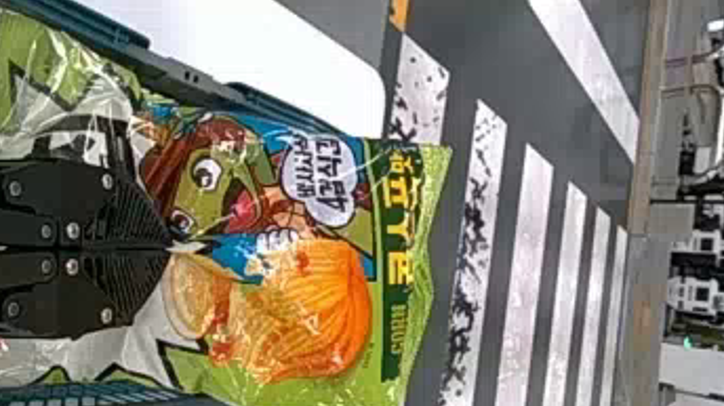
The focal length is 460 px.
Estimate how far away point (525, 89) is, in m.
2.894
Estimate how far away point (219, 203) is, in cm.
23.8
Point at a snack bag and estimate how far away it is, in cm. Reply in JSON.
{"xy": [278, 327], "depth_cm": 23.0}
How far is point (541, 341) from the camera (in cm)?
344.1
